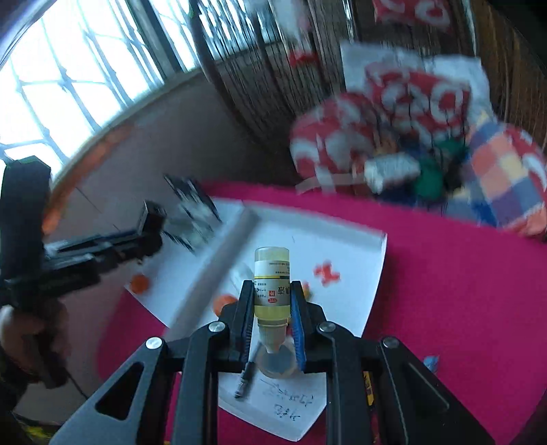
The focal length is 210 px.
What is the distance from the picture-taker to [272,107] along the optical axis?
43.4 cm

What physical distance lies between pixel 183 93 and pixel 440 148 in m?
0.654

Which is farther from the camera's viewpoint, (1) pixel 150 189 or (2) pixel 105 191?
(1) pixel 150 189

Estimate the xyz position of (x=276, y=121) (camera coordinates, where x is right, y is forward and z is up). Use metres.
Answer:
(0.010, 0.438, 0.250)

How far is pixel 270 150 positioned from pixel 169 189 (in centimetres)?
24.3

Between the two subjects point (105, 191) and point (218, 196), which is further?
point (218, 196)

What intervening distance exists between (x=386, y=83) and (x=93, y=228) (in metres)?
0.820

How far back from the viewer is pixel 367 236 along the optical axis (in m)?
0.272

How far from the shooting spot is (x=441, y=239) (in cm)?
25.5

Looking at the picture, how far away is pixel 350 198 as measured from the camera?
0.355m

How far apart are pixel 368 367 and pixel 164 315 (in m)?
0.357

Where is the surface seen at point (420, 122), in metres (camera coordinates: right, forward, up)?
(0.426, 0.432, 0.311)

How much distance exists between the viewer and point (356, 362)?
54 mm

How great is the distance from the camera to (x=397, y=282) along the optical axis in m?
0.249

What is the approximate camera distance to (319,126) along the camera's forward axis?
0.368 metres

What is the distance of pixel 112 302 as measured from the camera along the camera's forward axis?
34.9cm

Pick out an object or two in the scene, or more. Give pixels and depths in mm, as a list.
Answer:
- tape roll (276, 362): 201 mm
